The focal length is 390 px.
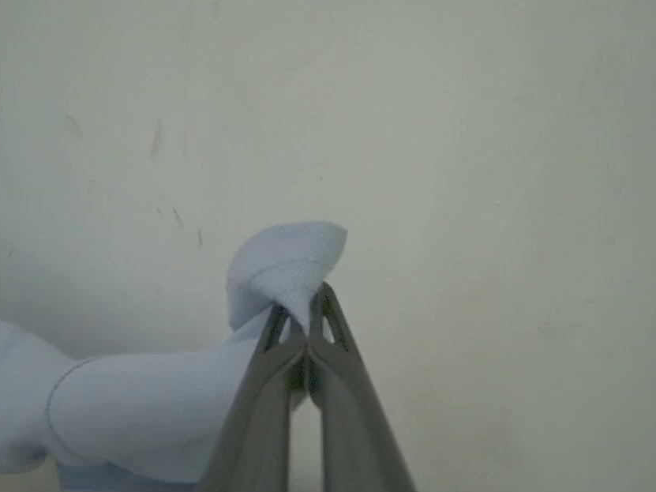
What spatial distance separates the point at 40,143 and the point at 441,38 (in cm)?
27.3

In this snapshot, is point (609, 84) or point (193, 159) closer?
point (609, 84)

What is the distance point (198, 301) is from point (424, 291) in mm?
178

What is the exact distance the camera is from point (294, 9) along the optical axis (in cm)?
20.6

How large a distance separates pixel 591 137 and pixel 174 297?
1.012 ft

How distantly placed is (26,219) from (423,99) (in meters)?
0.313

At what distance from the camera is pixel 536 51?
0.667 feet

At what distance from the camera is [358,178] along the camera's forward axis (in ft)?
0.808

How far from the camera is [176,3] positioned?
0.211 meters

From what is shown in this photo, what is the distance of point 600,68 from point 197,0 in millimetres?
218

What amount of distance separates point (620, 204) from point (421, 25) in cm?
15.7

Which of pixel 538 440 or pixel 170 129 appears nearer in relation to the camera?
pixel 170 129

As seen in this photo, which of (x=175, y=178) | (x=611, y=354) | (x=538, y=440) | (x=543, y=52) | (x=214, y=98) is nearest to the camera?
(x=543, y=52)

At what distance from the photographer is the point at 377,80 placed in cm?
21.8

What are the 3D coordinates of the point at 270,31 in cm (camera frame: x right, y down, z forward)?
(-3.2, -11.9, 21.3)

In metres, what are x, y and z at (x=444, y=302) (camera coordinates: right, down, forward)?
(0.083, 0.040, 0.284)

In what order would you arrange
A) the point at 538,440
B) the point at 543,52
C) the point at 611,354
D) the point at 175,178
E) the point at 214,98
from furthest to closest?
the point at 538,440 → the point at 611,354 → the point at 175,178 → the point at 214,98 → the point at 543,52

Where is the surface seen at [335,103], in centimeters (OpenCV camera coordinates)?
(0.4, -8.3, 22.7)

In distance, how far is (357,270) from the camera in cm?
28.0

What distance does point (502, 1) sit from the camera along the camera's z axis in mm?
195

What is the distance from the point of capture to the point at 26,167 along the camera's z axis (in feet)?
0.897

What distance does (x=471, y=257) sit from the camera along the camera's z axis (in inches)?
10.37

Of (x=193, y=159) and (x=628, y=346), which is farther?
(x=628, y=346)
